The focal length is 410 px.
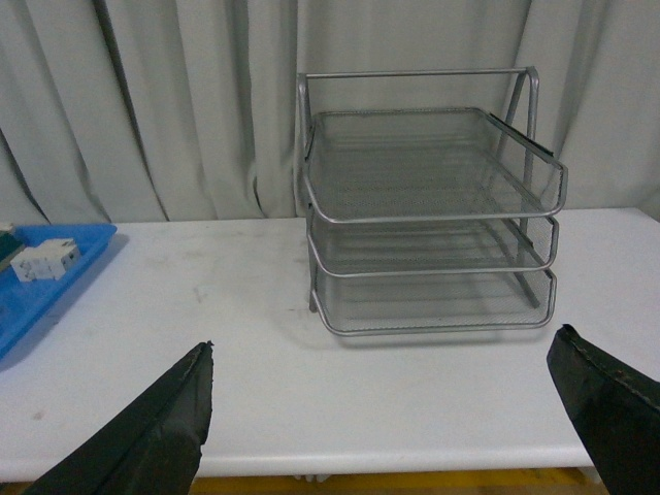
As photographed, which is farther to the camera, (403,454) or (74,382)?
(74,382)

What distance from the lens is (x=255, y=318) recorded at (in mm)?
524

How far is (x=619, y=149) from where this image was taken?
0.663 metres

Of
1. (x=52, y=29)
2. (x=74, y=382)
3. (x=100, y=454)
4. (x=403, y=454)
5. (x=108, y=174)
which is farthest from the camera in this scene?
(x=108, y=174)

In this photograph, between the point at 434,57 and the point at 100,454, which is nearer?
the point at 100,454

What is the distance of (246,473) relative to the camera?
0.357 metres

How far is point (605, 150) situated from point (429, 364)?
1.667 feet

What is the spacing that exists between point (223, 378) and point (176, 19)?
0.518 m

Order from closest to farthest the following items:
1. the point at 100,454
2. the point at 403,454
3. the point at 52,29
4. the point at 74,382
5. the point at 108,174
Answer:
1. the point at 100,454
2. the point at 403,454
3. the point at 74,382
4. the point at 52,29
5. the point at 108,174

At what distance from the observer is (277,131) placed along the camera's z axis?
64.1 centimetres

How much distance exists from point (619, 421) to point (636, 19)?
723mm

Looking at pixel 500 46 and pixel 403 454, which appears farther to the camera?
pixel 500 46

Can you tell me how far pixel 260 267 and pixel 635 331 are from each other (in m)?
0.493

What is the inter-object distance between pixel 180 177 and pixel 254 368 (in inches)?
15.61

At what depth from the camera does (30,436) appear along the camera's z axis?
39.0cm

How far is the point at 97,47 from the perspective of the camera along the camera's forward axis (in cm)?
59.6

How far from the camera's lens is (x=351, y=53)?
2.067 ft

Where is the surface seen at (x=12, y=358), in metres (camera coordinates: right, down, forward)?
(-0.370, 0.124, 0.474)

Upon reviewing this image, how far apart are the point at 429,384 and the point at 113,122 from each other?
1.940 ft

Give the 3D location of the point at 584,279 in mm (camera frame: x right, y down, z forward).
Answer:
(357, 39, 573)

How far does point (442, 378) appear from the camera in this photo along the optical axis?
17.01 inches

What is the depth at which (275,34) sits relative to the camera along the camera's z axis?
0.579 m

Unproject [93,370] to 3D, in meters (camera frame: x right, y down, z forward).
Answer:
(-0.266, 0.133, 0.456)
